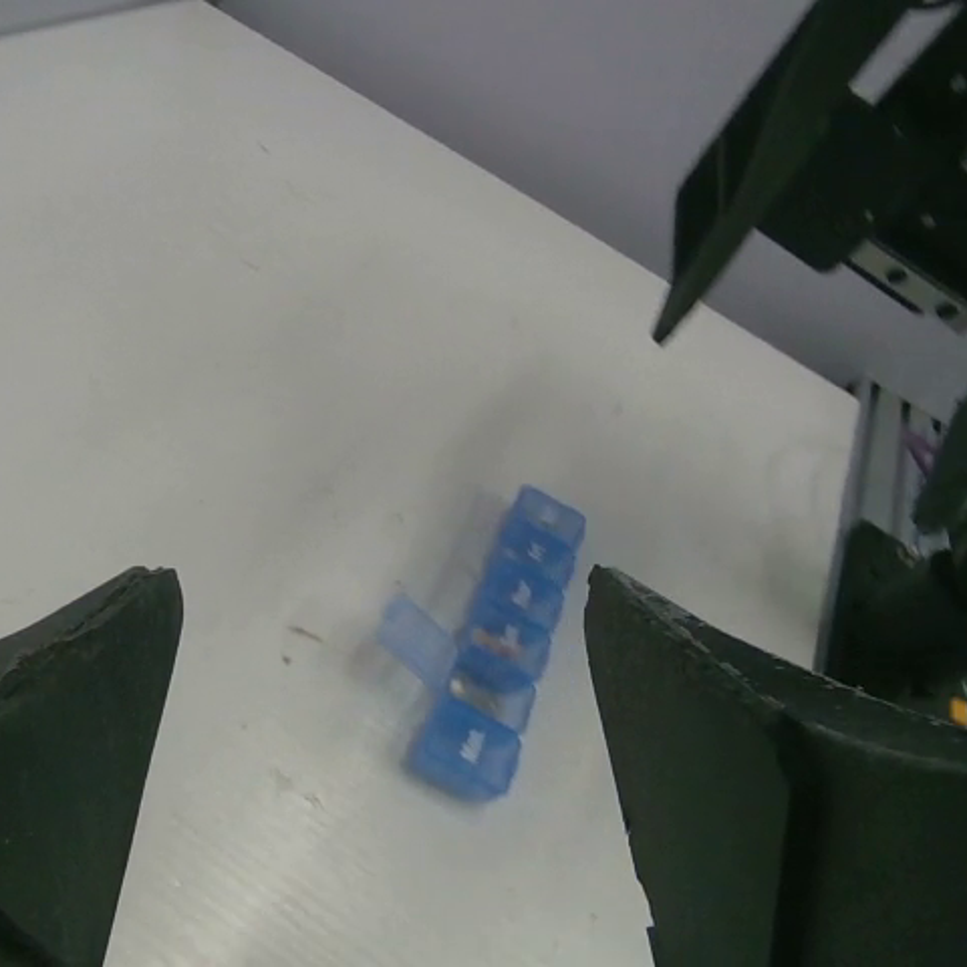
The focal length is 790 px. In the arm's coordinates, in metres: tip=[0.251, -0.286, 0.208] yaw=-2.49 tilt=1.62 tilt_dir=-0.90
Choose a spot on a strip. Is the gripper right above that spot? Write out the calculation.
Strip: pixel (504, 645)
Going straight down, the gripper lands at: (227, 882)
Error right in the image: about 0.108 m
Error up in the image: about 0.105 m
Image right, in the arm's axes = (cos(yaw), sin(yaw)) = (cos(-2.49), sin(-2.49)) = (-0.795, -0.606)
Image up, in the arm's axes = (-sin(yaw), cos(yaw)) = (0.606, -0.795)
Move = error right * image right + error up * image up = 0.108 * (-0.795, -0.606) + 0.105 * (0.606, -0.795) = (-0.022, -0.149) m
New position = tip + move = (0.251, -0.286) + (-0.022, -0.149) = (0.229, -0.435) m
Length of the move = sqrt((-0.022)^2 + (-0.149)^2) = 0.151 m
Lined up (within 0.02 m)? 0.151 >= 0.02, so no
